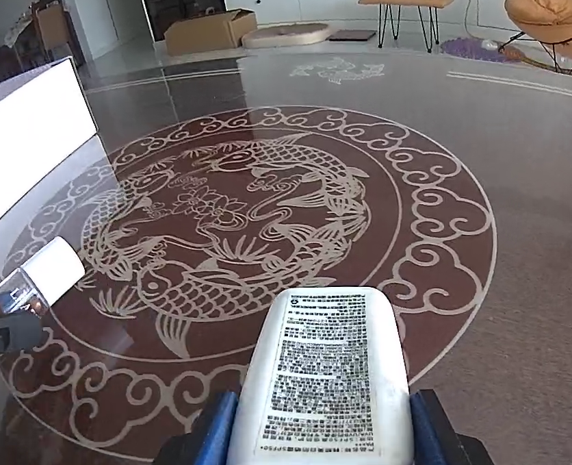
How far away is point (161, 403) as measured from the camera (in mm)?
174

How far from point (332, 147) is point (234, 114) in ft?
0.443

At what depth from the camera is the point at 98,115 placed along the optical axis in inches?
20.70

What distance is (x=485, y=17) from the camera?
216.0cm

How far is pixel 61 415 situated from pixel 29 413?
0.082ft

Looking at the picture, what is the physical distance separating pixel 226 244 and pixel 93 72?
3.899 m

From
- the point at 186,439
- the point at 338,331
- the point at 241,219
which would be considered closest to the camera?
the point at 186,439

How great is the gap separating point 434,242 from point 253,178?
0.140 meters

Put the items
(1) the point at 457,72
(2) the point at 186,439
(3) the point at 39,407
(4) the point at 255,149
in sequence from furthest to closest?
(1) the point at 457,72 > (4) the point at 255,149 > (3) the point at 39,407 > (2) the point at 186,439

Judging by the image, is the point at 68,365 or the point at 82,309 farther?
the point at 82,309

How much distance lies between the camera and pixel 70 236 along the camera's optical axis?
0.297 metres

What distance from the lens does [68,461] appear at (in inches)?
6.14

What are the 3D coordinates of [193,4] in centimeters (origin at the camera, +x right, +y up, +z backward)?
(-76.4, 186.4, -301.2)

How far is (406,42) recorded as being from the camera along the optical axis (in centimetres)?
225.3

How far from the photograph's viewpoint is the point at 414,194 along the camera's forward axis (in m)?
0.260

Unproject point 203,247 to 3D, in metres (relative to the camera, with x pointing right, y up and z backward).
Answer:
(-0.050, -0.008, -0.254)

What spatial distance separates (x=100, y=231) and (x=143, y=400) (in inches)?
6.18

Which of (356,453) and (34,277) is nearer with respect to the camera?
(356,453)

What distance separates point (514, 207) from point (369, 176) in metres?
0.099

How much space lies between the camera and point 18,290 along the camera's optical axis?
183mm

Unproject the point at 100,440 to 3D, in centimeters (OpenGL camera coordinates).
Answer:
(-8.8, -9.2, -16.3)

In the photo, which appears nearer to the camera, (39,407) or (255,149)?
(39,407)

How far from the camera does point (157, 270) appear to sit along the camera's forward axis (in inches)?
9.66
